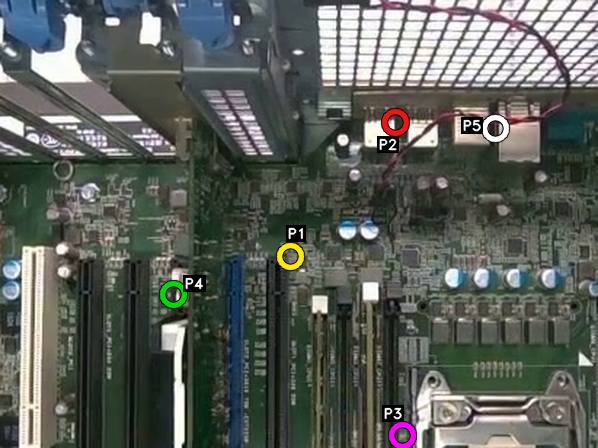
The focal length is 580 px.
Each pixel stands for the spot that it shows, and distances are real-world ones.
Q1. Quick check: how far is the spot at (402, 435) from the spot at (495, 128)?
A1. ~5.3 inches.

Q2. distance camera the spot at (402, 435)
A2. ~9.5 inches.

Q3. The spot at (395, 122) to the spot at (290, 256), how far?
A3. ~2.9 inches.

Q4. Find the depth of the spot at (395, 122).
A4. ~9.6 inches.

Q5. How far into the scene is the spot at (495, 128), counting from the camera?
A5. ~9.0 inches.

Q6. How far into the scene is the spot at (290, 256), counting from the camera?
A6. ~10.0 inches.

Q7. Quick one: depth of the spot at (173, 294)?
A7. ~10.0 inches.

